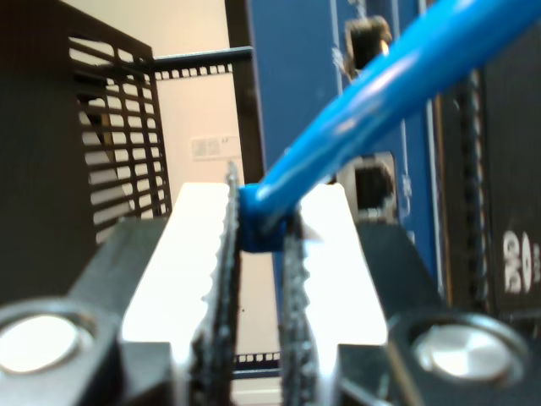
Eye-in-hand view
Which is nearer in depth, the spot at pixel (32, 67) or the spot at pixel (510, 103)?
A) the spot at pixel (32, 67)
B) the spot at pixel (510, 103)
B
Which is further off, the spot at pixel (356, 22) or the spot at pixel (57, 165)?
A) the spot at pixel (356, 22)
B) the spot at pixel (57, 165)
B
I'd like the distance from the camera to the spot at pixel (130, 100).
A) 46.4 centimeters
B) 26.2 centimeters
A
Okay, how far behind the spot at pixel (317, 299) does the spot at pixel (185, 107) sit?
A) 327.1 centimeters
B) 220.2 centimeters
C) 148.3 centimeters
B
Measure the spot at pixel (185, 107) to the spot at pixel (57, 165), straight line.
A) 505.5 centimeters
B) 200.3 centimeters
C) 126.1 centimeters
D) 318.2 centimeters
B
